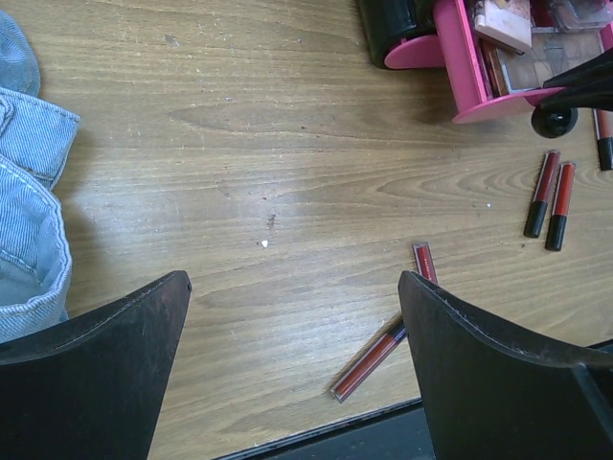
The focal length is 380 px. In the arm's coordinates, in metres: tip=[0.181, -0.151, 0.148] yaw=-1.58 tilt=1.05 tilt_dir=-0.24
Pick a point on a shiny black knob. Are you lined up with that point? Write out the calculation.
Shiny black knob: pixel (550, 124)
Where the gripper would land if it went straight down: (231, 282)
Error right in the picture ≈ 0.219 m
Error up in the picture ≈ 0.118 m
Picture right, in the arm's axes = (cos(yaw), sin(yaw)) = (cos(-1.58), sin(-1.58)) = (-0.009, -1.000)
Picture up, in the arm's axes = (-sin(yaw), cos(yaw)) = (1.000, -0.009)
Move = error right × picture right + error up × picture up = 0.219 × (-0.009, -1.000) + 0.118 × (1.000, -0.009) = (0.116, -0.220) m
New position = tip + move = (0.181, -0.151) + (0.116, -0.220) = (0.297, -0.371) m
Length of the move = √(0.116² + (-0.220)²) = 0.249 m
Lined up (within 0.02 m)? 0.249 ≥ 0.02, so no
